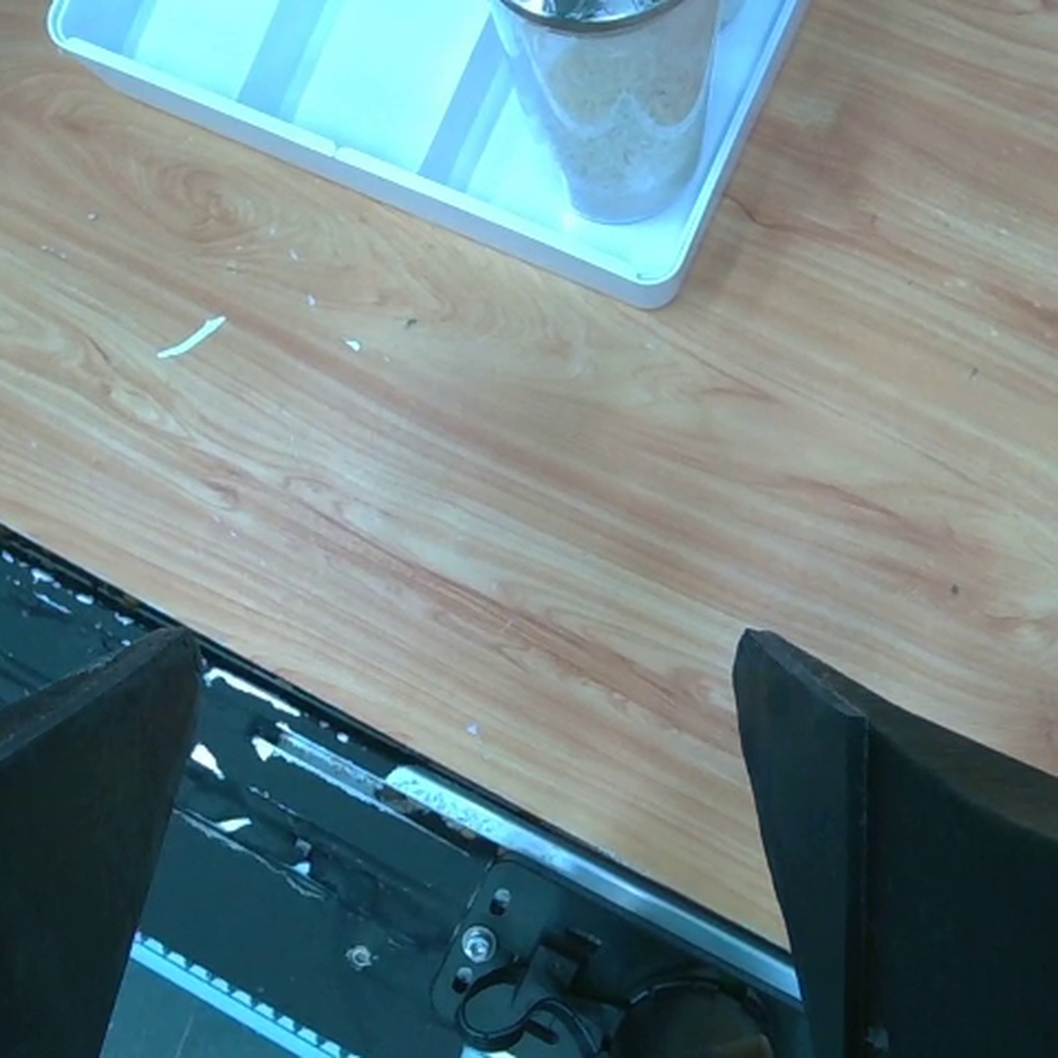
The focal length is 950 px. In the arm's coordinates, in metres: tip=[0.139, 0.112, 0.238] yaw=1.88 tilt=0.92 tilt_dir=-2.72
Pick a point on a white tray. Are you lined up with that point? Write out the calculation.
White tray: pixel (355, 87)
Spot straight below the gripper: (573, 598)
Gap right in the image ≈ -0.088 m
Gap up in the image ≈ 0.209 m
Image right, in the arm's axes = (cos(yaw), sin(yaw)) = (cos(1.88), sin(1.88)) = (-0.304, 0.953)
Image up, in the arm's axes = (-sin(yaw), cos(yaw)) = (-0.953, -0.304)
Move = gap right · image right + gap up · image up = -0.088 · (-0.304, 0.953) + 0.209 · (-0.953, -0.304) = (-0.172, -0.147) m
Goal = tip + move = (0.139, 0.112) + (-0.172, -0.147) = (-0.033, -0.035) m
Length of the move = √((-0.172)² + (-0.147)²) = 0.226 m
Lined up (within 0.02 m)? 0.226 ≥ 0.02, so no
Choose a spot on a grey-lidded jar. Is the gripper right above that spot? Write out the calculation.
Grey-lidded jar: pixel (609, 56)
Spot straight below the gripper: (573, 598)
Gap right in the image ≈ 0.020 m
Gap up in the image ≈ 0.143 m
Image right, in the arm's axes = (cos(yaw), sin(yaw)) = (cos(1.88), sin(1.88)) = (-0.304, 0.953)
Image up, in the arm's axes = (-sin(yaw), cos(yaw)) = (-0.953, -0.304)
Move = gap right · image right + gap up · image up = 0.020 · (-0.304, 0.953) + 0.143 · (-0.953, -0.304) = (-0.142, -0.024) m
Goal = tip + move = (0.139, 0.112) + (-0.142, -0.024) = (-0.003, 0.088) m
Length of the move = √((-0.142)² + (-0.024)²) = 0.144 m
Lined up (within 0.02 m)? 0.144 ≥ 0.02, so no
